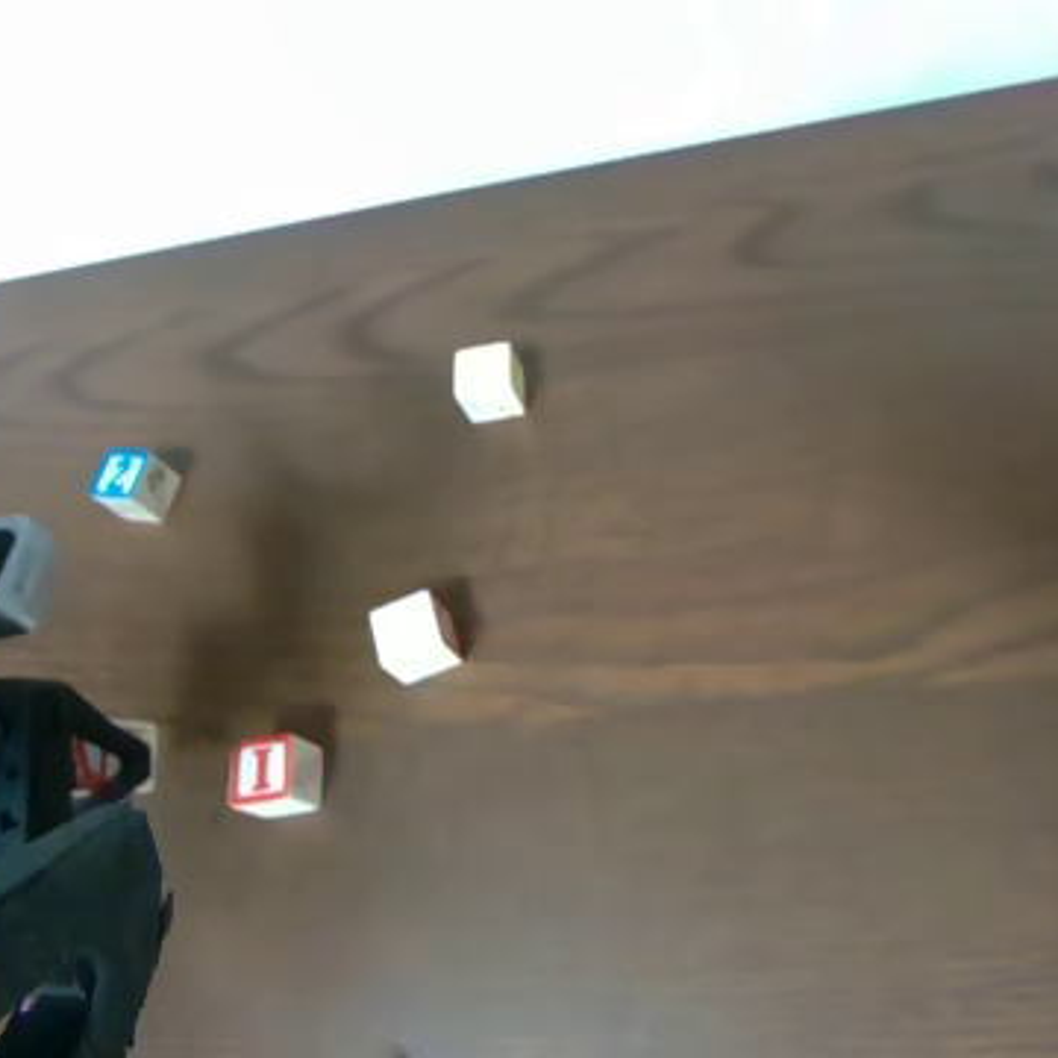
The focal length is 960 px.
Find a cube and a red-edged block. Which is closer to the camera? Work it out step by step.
Cube: at (136, 483), depth ~ 52.3 cm
Red-edged block: at (274, 792), depth ~ 42.3 cm
Comparison: 42.3 < 52.3
Answer: red-edged block
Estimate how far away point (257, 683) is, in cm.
48.5
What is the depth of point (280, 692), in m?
0.480
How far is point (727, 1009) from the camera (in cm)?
37.4
